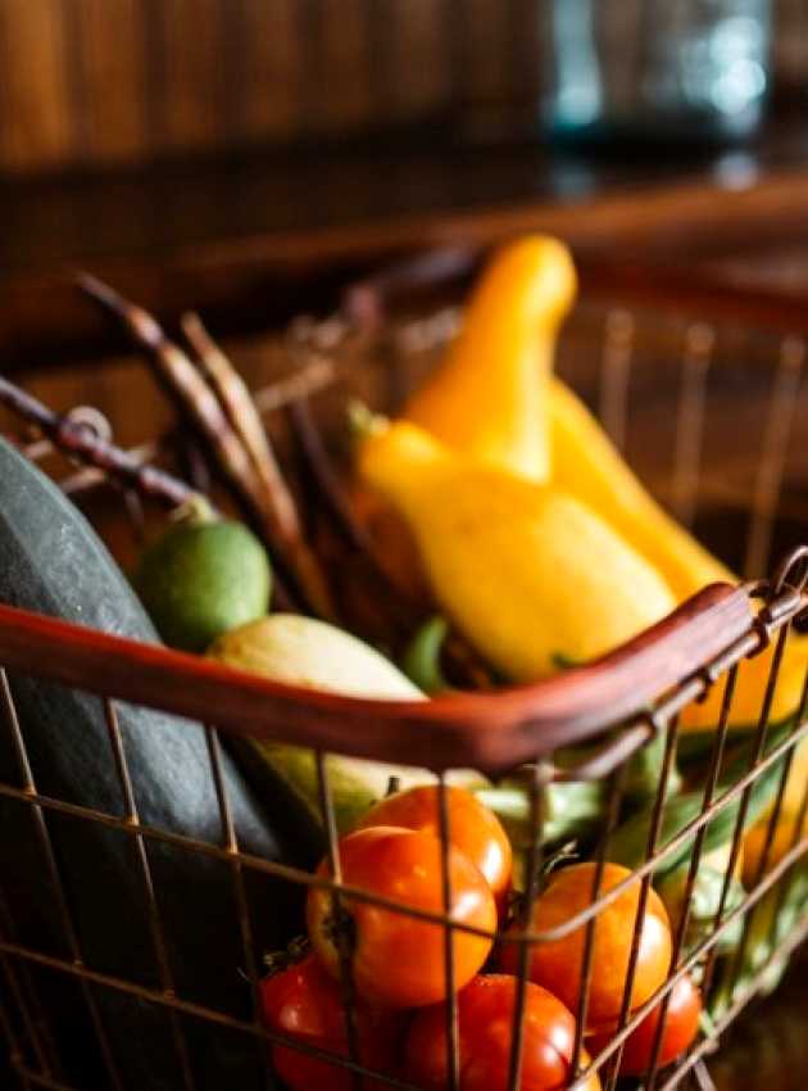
Operator: When you look at this picture and think about how far things are from the camera, which would you say is nearer, the yellow crookneck squash at (514, 557) or the cluster of tomato at (482, 999)?
Robot: The cluster of tomato
Operator: Find the true width of the yellow crookneck squash at (514, 557).
Robot: 0.077 m
Operator: Looking at this picture, how long is the cluster of tomato at (482, 999)?
Robot: 0.134 m
Operator: Judging by the image, how wide do you think the ripe red tomato at (395, 932) is?
Robot: 0.056 m
Operator: depth of the green lime
Robot: 0.818 m
